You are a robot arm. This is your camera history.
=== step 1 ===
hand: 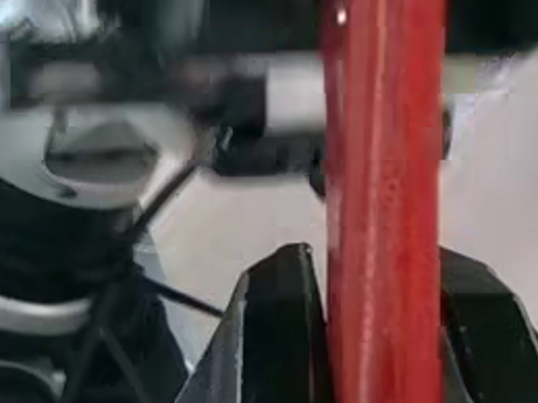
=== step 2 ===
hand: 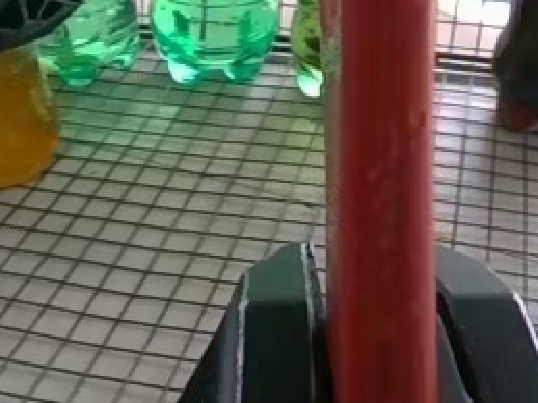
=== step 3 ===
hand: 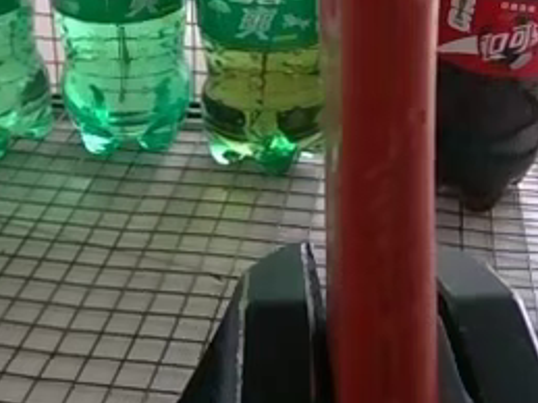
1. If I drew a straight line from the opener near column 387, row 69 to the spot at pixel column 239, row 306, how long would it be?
2.8 cm.
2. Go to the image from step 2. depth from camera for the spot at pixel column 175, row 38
38.0 cm.
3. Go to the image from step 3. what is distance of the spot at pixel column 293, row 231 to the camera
35.3 cm.
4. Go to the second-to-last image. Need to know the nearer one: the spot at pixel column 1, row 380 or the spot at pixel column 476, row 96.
The spot at pixel column 1, row 380.
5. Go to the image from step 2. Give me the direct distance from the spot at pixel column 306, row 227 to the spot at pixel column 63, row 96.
15.5 cm.
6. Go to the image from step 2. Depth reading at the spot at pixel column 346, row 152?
6.1 cm.
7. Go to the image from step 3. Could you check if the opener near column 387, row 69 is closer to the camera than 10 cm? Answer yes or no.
Yes.
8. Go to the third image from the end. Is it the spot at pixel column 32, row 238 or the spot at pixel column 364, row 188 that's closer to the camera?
The spot at pixel column 364, row 188.
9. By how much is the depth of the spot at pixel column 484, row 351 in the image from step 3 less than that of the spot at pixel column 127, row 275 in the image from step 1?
23.0 cm.
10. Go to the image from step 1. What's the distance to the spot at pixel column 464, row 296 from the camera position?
7.6 cm.
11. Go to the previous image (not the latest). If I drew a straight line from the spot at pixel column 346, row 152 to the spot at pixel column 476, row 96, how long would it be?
34.7 cm.
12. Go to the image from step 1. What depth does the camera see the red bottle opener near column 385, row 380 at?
6.0 cm.
